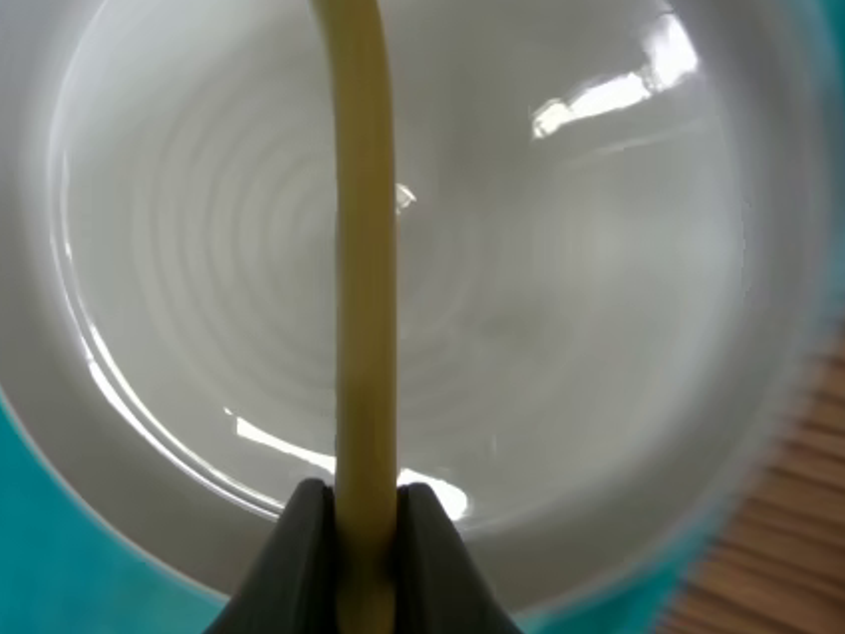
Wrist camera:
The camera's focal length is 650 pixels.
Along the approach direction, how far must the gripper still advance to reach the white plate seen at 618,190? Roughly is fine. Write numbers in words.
six centimetres
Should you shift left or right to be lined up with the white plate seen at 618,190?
right
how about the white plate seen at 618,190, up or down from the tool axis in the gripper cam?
up
